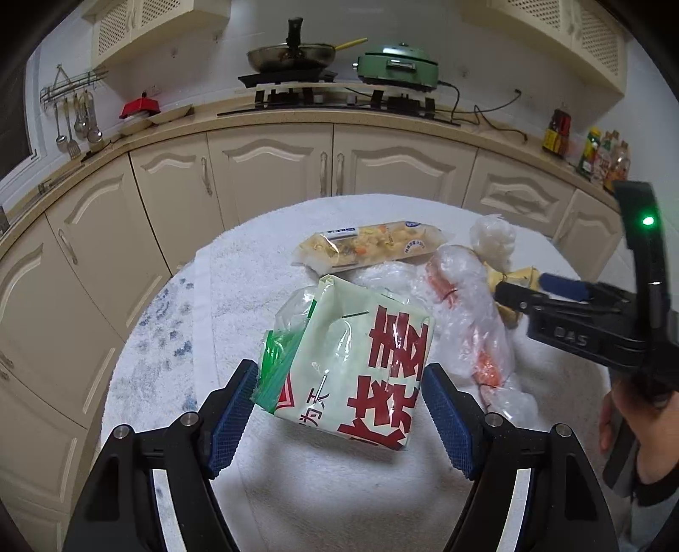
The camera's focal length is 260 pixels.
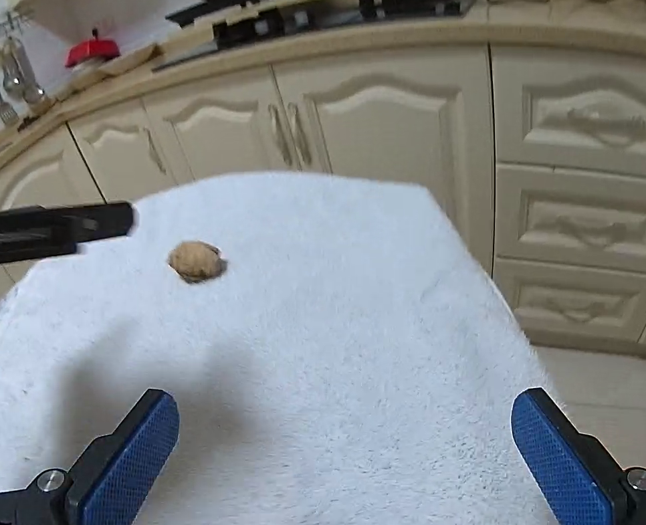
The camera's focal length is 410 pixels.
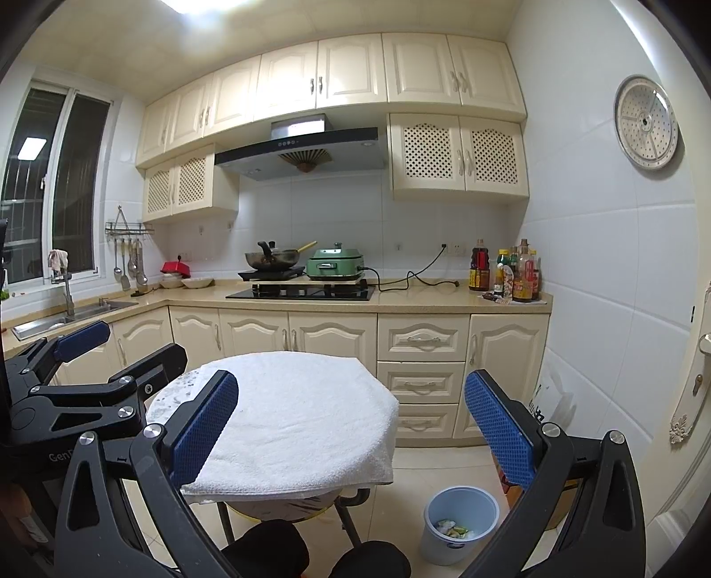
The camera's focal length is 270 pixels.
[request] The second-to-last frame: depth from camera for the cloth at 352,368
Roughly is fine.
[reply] 21 centimetres.
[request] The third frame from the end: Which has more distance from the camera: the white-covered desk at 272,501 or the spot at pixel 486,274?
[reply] The spot at pixel 486,274.
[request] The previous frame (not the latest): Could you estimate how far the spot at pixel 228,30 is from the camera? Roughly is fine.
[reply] 86 centimetres.
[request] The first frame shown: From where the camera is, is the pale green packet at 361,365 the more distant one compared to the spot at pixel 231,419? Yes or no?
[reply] Yes.
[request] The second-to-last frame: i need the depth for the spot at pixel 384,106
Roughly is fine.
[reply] 69 centimetres.
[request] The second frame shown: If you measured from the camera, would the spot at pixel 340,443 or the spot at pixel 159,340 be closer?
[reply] The spot at pixel 340,443.
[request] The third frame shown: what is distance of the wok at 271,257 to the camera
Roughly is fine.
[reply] 133 centimetres.
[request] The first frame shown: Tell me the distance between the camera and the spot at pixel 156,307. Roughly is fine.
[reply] 23 centimetres.
